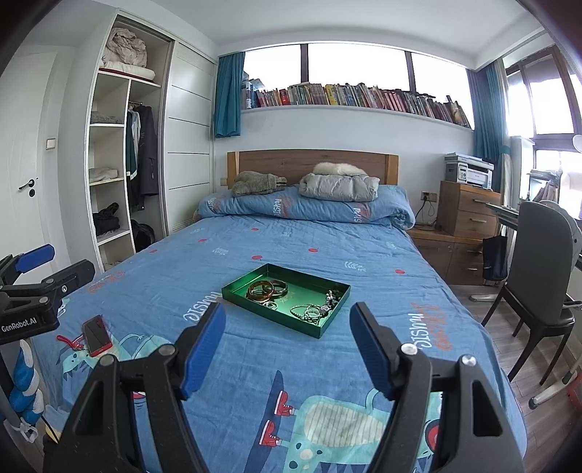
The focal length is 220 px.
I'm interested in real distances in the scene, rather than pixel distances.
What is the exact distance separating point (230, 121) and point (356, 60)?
4.685ft

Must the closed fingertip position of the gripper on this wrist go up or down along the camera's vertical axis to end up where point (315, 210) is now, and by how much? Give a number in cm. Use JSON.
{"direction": "up", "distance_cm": 26.5}

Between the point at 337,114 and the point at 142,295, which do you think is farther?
the point at 337,114

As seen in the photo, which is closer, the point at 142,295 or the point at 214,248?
the point at 142,295

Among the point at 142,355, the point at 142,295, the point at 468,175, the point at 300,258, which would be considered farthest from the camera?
the point at 468,175

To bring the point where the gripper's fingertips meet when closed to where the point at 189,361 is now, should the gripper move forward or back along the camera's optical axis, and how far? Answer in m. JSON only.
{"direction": "back", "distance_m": 0.059}

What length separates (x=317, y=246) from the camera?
1.028 meters

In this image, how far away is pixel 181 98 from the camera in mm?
1435

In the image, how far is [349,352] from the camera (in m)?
0.416

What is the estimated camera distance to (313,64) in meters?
1.715

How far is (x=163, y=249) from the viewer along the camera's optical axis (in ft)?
3.261

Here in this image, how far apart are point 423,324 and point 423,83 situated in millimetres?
2313

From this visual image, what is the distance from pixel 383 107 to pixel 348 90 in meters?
0.355

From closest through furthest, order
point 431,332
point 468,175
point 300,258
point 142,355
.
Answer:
point 142,355, point 431,332, point 300,258, point 468,175

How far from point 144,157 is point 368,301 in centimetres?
166.0

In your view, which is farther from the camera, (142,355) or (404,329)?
(404,329)

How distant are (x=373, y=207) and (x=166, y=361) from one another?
4.911 feet

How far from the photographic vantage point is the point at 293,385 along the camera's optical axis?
1.120 feet

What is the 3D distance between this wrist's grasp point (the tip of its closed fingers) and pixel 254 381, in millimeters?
309

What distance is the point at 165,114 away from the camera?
1.319 meters

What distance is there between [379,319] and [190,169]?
1.904m

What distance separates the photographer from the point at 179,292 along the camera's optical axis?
0.622 metres

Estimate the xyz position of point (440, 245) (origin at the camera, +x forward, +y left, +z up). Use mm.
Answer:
(1467, -1197, -5)

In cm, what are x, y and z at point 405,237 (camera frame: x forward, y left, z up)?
(128.1, -74.6, 4.9)

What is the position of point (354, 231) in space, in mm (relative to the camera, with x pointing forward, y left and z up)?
(1292, -394, 81)

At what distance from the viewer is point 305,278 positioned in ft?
2.276

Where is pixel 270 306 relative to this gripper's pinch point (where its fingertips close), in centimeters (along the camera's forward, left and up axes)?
(44.6, 4.7, -12.7)
